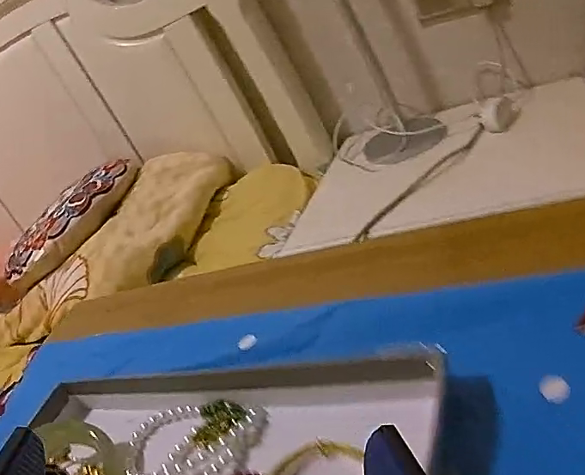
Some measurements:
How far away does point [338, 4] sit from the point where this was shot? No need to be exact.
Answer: It's roughly 84 cm from the lens.
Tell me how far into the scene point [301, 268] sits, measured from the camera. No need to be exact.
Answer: About 41 cm.
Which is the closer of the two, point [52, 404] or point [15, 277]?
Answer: Point [52, 404], I think.
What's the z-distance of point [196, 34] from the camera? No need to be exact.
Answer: I'd say 99 cm.
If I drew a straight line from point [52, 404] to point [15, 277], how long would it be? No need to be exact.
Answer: Estimated: 78 cm.
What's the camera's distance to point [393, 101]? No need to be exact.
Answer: Point [393, 101] sits about 92 cm away.
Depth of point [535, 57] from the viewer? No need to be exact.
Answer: It's roughly 85 cm from the lens.
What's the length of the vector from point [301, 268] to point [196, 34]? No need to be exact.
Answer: 74 cm
